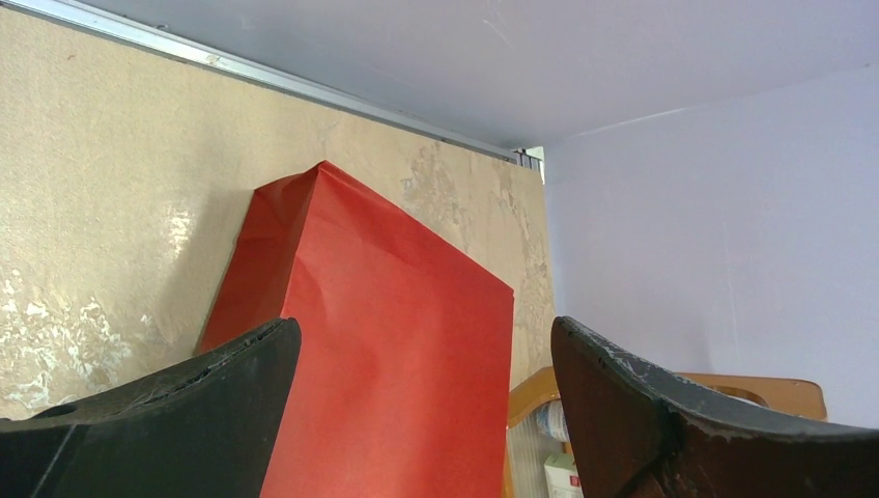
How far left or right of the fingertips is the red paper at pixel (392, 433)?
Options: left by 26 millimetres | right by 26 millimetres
left by 26 millimetres
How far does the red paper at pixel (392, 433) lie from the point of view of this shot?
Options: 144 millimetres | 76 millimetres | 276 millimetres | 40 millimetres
276 millimetres
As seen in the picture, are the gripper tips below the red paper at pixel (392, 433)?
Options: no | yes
no
